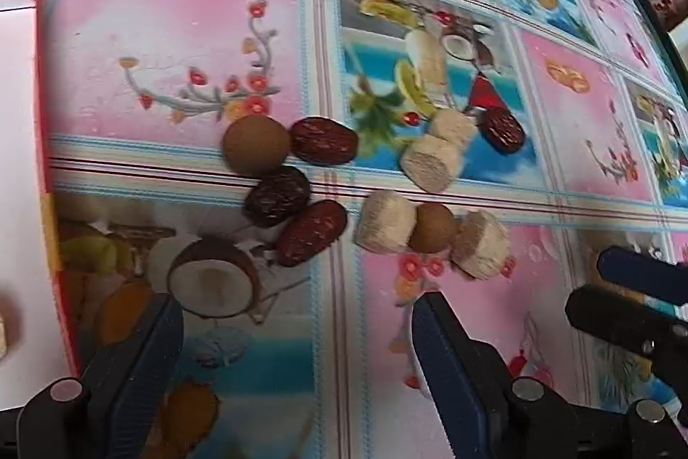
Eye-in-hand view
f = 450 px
**How much jaw opening does the dark date at (280, 194) require? Roughly is fine.**
18 millimetres

**the brown round fruit at (255, 144) how wide
A) 24 millimetres
B) 39 millimetres**
A

**camera to the brown round fruit at (255, 144) distance pls
A) 333 millimetres
B) 166 millimetres**
B

**Quick question, how long is the dark date at (280, 194)? Roughly is fine.**
26 millimetres

**Taking depth into account, what's the distance between the brown round fruit at (255, 144) and the dark date at (280, 194)?
A) 21 millimetres
B) 10 millimetres**
A

